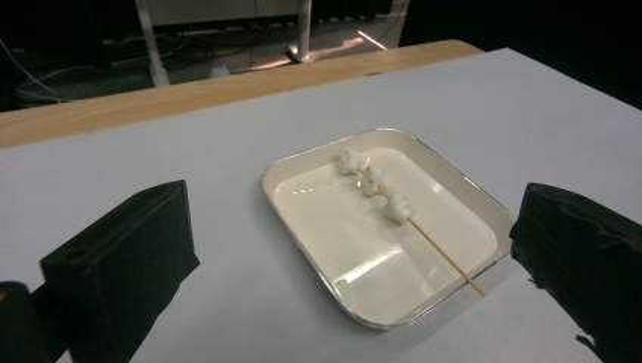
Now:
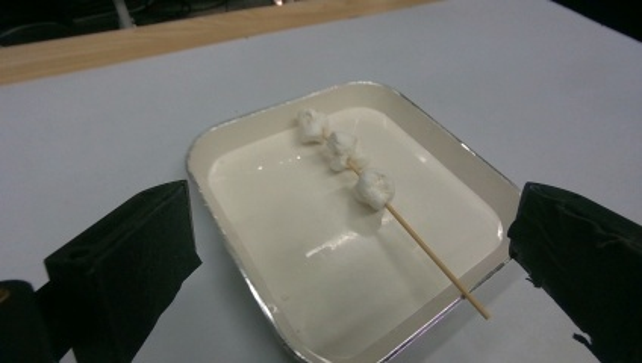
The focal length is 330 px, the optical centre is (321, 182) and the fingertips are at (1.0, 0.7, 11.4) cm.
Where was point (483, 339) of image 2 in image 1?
[482, 317]
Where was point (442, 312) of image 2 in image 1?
[452, 292]
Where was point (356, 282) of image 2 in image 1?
[388, 274]
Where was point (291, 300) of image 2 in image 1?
[343, 285]
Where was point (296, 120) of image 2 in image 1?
[336, 156]
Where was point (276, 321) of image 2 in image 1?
[339, 293]
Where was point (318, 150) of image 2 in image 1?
[354, 179]
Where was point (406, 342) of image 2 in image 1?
[428, 309]
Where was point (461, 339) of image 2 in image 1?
[466, 317]
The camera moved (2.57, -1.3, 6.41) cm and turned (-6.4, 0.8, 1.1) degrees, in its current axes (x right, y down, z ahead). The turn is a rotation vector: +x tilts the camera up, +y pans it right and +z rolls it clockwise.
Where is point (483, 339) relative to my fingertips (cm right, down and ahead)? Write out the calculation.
In image 1: (482, 317)
Lens distortion: small
With the camera's turn undone = (482, 317) rotated by (6.4, -0.8, -1.1) degrees = (473, 272)
Disparity in y = 272 - 339 = -67 px
Pixels from centre = 272 - 182 = 90 px
Depth = (focal length · move down - pixels from centre · move ahead) / disparity = (330 · (-1.3) - 90 · 6.41) / (-67) = (-429 - 576.9) / (-67) = -1005.9 / (-67) = 15.0 cm
Right of the camera = (x - centre x) · depth / focal length = (483 - 321) · 15.0 / 330 = 7.4 cm
Down from the camera = (y - centre y) · depth / focal length = (339 - 182) · 15.0 / 330 = 7.1 cm
From the fingertips = (right, down, depth) - fingertips = (7.4, 7.1, 15.0) - (1.0, 0.7, 11.4) = (6.4, 6.4, 3.6) cm
Between the fingers? no
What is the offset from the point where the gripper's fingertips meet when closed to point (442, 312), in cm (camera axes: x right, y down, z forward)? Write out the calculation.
In image 1: (452, 292)
Lens distortion: small
With the camera's turn undone = (452, 292) rotated by (6.4, -0.8, -1.1) degrees = (445, 250)
Disparity in y = 250 - 312 = -62 px
Pixels from centre = 250 - 182 = 68 px
Depth = (focal length · move down - pixels from centre · move ahead) / disparity = (330 · (-1.3) - 68 · 6.41) / (-62) = (-429 - 435.88) / (-62) = -864.88 / (-62) = 13.9 cm
Right of the camera = (x - centre x) · depth / focal length = (442 - 321) · 13.9 / 330 = 5.1 cm
Down from the camera = (y - centre y) · depth / focal length = (312 - 182) · 13.9 / 330 = 5.5 cm
From the fingertips = (right, down, depth) - fingertips = (5.1, 5.5, 13.9) - (1.0, 0.7, 11.4) = (4.1, 4.8, 2.5) cm
Between the fingers? no
